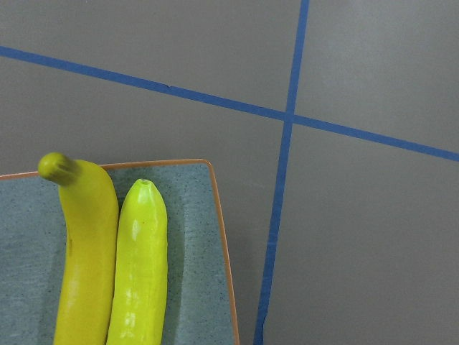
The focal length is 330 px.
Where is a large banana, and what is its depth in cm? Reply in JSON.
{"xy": [140, 276], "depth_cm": 24.6}
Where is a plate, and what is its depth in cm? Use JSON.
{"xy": [201, 308], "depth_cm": 26.8}
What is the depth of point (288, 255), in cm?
34.0
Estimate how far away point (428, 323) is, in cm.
35.4
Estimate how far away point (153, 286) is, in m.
0.248
